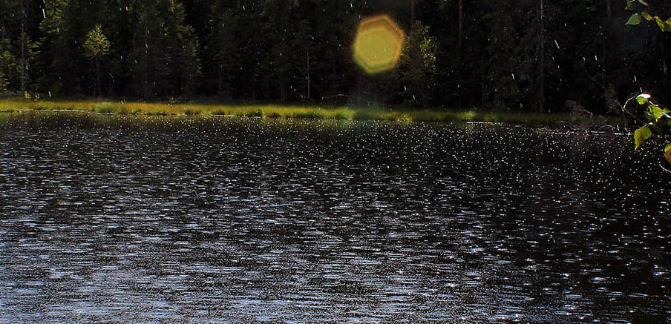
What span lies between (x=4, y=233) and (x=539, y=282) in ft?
40.3

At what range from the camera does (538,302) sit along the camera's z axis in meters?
16.3

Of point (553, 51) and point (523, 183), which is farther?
point (553, 51)

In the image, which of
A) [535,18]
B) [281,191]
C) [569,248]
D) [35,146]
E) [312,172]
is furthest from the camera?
[535,18]

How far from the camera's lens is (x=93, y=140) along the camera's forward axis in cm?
4993

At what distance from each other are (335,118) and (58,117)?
23738 millimetres

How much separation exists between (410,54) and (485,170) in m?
43.0

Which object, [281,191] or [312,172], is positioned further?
[312,172]

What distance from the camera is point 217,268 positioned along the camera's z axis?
1816 cm

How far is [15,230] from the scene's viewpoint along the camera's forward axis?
21.4 meters

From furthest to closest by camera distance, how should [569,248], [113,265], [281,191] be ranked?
[281,191]
[569,248]
[113,265]

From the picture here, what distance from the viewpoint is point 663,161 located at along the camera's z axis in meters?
44.5

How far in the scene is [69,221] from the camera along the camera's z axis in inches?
912

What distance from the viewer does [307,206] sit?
1081 inches

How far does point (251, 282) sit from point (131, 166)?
69.5 feet

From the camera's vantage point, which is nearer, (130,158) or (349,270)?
(349,270)

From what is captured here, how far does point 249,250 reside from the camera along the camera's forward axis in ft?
66.0

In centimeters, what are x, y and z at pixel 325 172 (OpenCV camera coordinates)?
(-43, 42, 3677)

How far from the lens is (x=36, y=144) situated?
150 ft

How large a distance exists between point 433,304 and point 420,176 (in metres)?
20.0

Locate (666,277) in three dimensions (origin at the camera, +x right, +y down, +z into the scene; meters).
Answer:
(6.50, 2.28, 18.67)

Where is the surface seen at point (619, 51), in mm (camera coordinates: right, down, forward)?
(21865, -8610, 72619)

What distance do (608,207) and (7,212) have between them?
17938 millimetres
